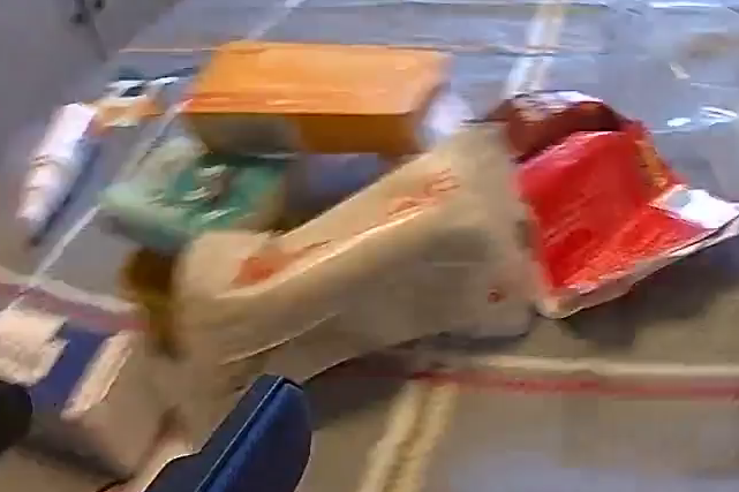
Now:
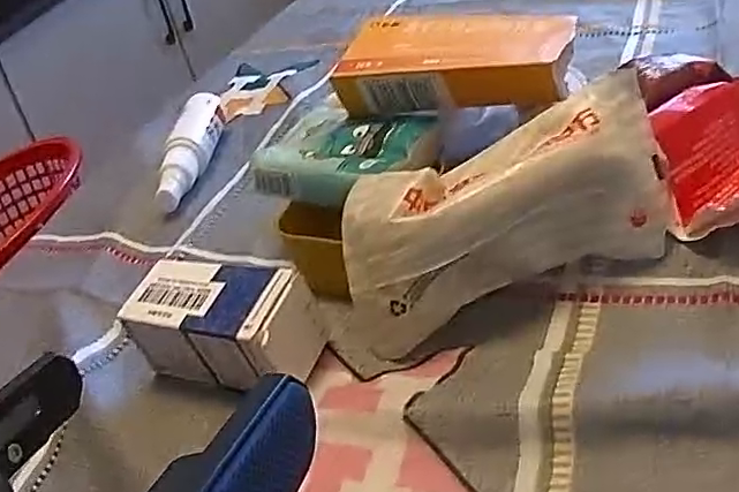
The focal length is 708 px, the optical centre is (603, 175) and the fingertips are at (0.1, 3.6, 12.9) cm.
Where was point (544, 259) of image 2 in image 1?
[397, 332]
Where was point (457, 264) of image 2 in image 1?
[296, 341]
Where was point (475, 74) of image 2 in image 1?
[327, 120]
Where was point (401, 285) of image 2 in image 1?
[236, 363]
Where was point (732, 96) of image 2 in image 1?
[617, 148]
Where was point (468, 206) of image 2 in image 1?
[307, 279]
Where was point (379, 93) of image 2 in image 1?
[229, 133]
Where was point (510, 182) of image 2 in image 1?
[354, 253]
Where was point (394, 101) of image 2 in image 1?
[247, 142]
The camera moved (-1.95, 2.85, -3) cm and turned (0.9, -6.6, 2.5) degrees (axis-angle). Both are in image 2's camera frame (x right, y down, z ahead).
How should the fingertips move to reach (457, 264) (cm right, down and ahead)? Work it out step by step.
In image 1: (296, 341)
Lens distortion: too large to triangulate
Depth by eye ≈ 24.7 cm
Right of the camera = (x - centre x) × depth / focal length = (457 - 603) × 24.7 / 708 = -5.1 cm
Down from the camera = (y - centre y) × depth / focal length = (264 - 175) × 24.7 / 708 = 3.1 cm
Offset = (right, down, depth) - fingertips = (-5.1, 3.1, 24.7) - (0.1, 3.6, 12.9) = (-5.2, -0.5, 11.8) cm
Between the fingers? no
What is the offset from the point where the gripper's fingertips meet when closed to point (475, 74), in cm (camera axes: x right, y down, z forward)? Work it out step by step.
In image 1: (327, 120)
Lens distortion: noticeable, but triangulation still works here
Corrected for the turn = (327, 120) rotated by (-0.9, 6.6, -2.5) degrees = (416, 143)
Disparity in y = 143 - 74 = 69 px
Pixels from centre = 143 - 175 = -32 px
Depth = (focal length × move down - pixels from centre × move ahead) / disparity = (708 × 2.85 - (-32) × (-3)) / 69 = (2017.8 - 96) / 69 = 1921.8 / 69 = 27.9 cm
Right of the camera ≈ -5.1 cm
Down from the camera ≈ -4.1 cm
Offset = (right, down, depth) - fingertips = (-5.1, -4.1, 27.9) - (0.1, 3.6, 12.9) = (-5.2, -7.7, 15.0) cm
Between the fingers? no
